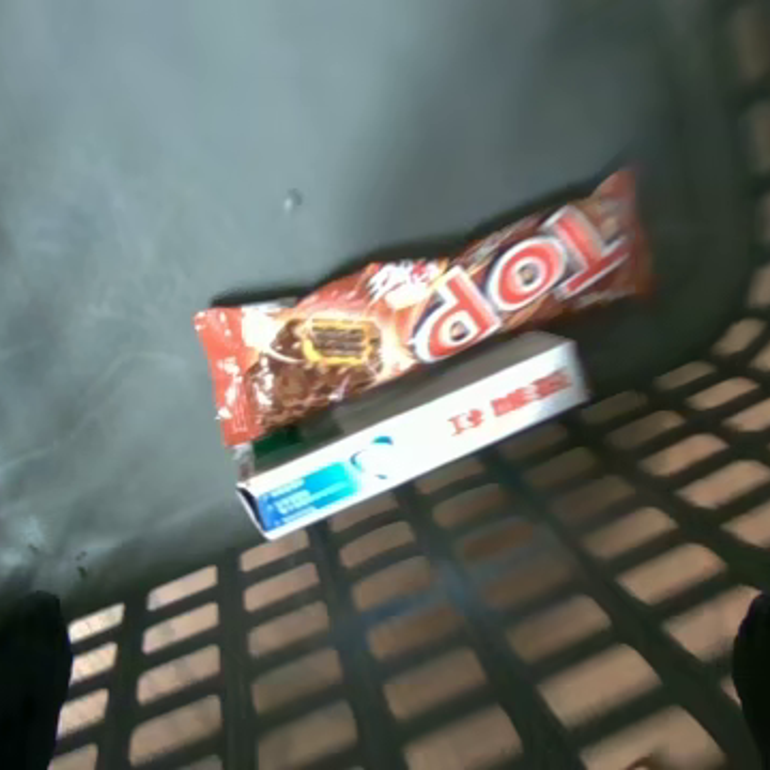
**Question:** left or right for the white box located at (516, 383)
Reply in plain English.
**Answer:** From the hand's current position, the white box located at (516, 383) is to the right.

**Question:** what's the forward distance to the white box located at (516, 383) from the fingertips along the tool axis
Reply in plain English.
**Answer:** In the pointing direction, the distance still to close between the jaws and the white box located at (516, 383) is 15.0 centimetres.

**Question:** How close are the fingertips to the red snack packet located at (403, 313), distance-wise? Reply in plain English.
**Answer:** The gap between the jaw tips and the red snack packet located at (403, 313) is about 17.8 centimetres.

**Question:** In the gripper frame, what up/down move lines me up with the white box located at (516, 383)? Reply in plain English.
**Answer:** For the arm to point straight at the white box located at (516, 383), its up/down shift in the gripper frame is 3.5 centimetres down.

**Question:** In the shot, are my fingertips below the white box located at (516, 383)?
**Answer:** Yes.

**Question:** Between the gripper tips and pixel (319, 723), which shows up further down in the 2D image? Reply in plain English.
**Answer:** Pixel (319, 723) is further down in the 2D image.

